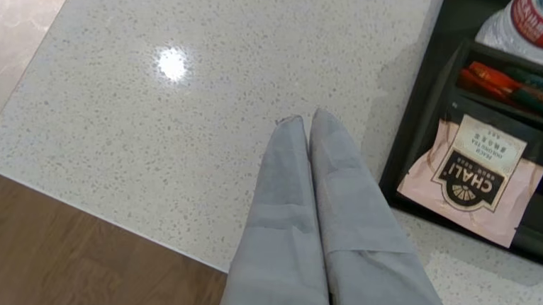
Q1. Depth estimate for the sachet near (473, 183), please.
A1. Around 34.2 cm.

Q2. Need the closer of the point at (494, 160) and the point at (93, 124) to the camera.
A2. The point at (494, 160).

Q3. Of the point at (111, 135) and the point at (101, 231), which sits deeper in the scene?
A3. The point at (101, 231).

